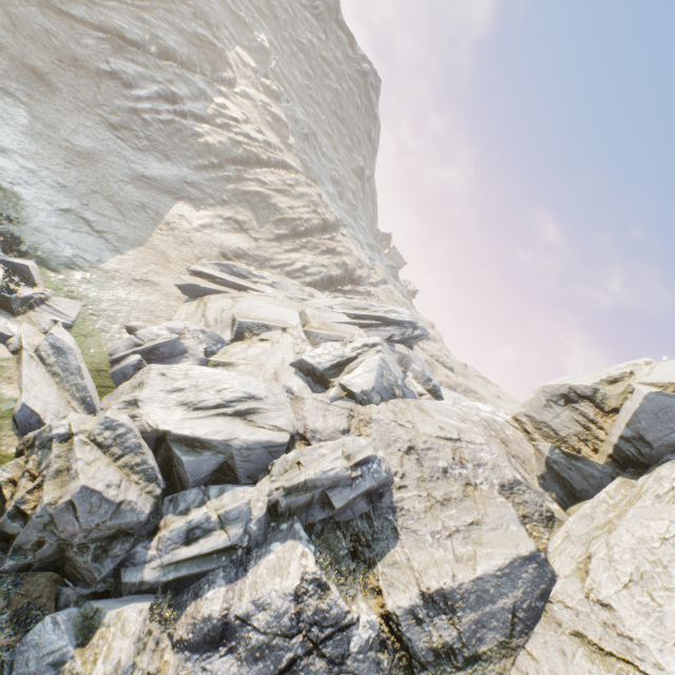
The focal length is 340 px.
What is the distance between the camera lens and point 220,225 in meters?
28.8

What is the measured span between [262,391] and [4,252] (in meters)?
11.6

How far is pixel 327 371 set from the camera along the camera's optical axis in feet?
55.2

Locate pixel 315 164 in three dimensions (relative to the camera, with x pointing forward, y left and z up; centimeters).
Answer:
(5644, 362, 2901)

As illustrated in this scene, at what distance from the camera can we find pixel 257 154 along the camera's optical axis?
3822 cm

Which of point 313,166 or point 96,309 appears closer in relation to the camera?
point 96,309

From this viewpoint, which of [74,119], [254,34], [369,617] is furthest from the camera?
[254,34]

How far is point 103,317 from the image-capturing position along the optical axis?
50.8 feet

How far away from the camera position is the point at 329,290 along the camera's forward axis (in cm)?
3575

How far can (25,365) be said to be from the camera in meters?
10.7

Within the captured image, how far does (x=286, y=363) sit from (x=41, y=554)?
37.1 ft

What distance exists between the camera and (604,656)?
26.2 feet

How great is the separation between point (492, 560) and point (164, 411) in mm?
11257

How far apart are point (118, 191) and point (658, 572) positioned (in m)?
30.5

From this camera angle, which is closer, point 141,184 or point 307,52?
point 141,184

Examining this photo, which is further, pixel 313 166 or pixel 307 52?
pixel 307 52

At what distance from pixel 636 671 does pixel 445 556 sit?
4.37 meters

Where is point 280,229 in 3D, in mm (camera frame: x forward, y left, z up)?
(34844, 5934, 11161)

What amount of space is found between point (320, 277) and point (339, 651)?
29.5m

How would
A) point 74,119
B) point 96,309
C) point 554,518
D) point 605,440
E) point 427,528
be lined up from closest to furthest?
point 427,528
point 554,518
point 605,440
point 96,309
point 74,119

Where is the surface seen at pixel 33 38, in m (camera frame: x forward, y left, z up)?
(21.64, 19.51, 19.17)

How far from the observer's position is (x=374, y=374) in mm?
16750

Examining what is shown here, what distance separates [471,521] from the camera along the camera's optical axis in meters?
11.4
